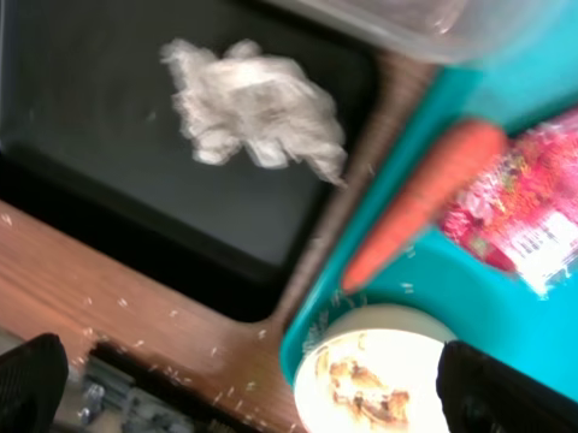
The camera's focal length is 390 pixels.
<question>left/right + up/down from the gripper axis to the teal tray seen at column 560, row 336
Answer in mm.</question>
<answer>To center the teal tray seen at column 560, row 336 on the tool axis, the gripper moves 190 millimetres right and 99 millimetres down.</answer>
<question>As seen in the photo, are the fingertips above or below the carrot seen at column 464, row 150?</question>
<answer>The fingertips appear below the carrot seen at column 464, row 150 in the photo.</answer>
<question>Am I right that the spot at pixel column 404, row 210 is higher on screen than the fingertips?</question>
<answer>Yes.</answer>
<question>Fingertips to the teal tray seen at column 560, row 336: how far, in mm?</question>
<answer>It measures 242 millimetres.</answer>
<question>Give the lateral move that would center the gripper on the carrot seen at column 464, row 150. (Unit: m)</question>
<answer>Roughly 0.106 metres right for the carrot seen at column 464, row 150.</answer>
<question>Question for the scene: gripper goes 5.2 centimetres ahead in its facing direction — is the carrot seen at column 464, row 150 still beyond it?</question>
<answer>yes</answer>
